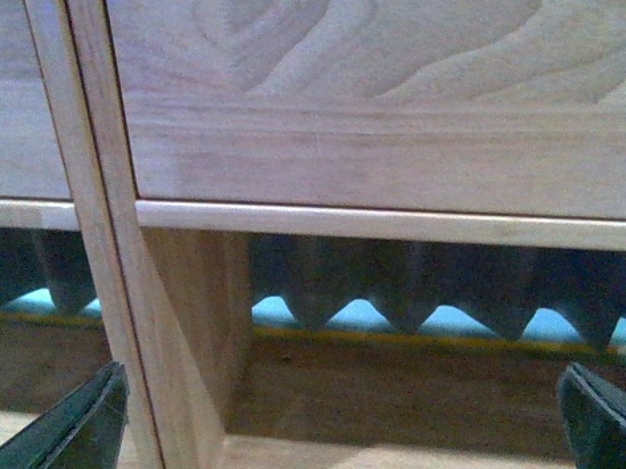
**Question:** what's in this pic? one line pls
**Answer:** A close view of a wooden cabinet with an open compartment below its front panels, with dark gripper fingertips at both sides.

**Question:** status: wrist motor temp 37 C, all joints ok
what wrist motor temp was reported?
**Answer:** The wrist motor temp was reported as 37 C.

**Question:** Where along the depth axis is the surface at column 590, row 321, counting from the camera? [centimetres] Leave out the unit.
**Answer:** 76.6

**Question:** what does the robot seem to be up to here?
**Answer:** It looks like the gripper is open with nothing held, facing a wooden cabinet, perhaps to reach in or work on it.

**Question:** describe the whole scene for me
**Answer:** The camera faces a wooden cabinet with pale grained panels across the top and an open space below, split by an upright wooden divider. At the back of the opening is a dark zigzag-edged strip with light blue showing beneath it. Dark gripper tips poke in at the lower left and right edges.

